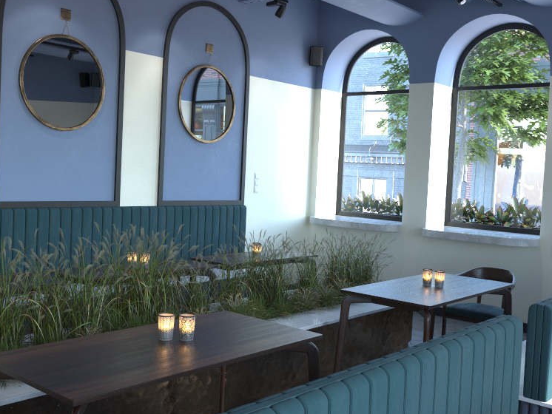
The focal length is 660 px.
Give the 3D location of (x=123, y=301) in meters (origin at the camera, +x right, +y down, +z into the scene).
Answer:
(-0.92, 0.57, 3.96)

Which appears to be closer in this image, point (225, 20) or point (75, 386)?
point (75, 386)

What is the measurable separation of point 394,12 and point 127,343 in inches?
219

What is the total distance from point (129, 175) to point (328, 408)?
16.3 feet

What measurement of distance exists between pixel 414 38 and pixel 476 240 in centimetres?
253

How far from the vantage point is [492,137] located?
7658 mm

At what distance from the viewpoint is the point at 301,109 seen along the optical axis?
851 cm

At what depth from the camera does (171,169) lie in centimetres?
691

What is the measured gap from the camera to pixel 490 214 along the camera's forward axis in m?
7.68

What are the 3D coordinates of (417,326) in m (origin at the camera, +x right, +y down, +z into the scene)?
(1.50, 1.26, 6.98)

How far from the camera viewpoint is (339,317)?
16.6 ft

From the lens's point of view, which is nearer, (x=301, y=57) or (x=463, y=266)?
(x=463, y=266)

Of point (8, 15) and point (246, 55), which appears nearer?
point (8, 15)

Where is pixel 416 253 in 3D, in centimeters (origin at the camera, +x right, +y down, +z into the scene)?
(165, 55, 776)

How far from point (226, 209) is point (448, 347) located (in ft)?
16.9

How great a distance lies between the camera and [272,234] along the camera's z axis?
8.25 m

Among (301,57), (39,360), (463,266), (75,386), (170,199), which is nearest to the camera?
(75,386)

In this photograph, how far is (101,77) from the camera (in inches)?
242

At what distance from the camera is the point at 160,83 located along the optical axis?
6.71 metres

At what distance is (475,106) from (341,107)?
1.91 meters

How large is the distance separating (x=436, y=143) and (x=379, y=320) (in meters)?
2.96

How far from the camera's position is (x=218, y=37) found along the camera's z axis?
729 cm

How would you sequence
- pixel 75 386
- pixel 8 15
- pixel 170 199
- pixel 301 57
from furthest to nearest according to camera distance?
pixel 301 57, pixel 170 199, pixel 8 15, pixel 75 386
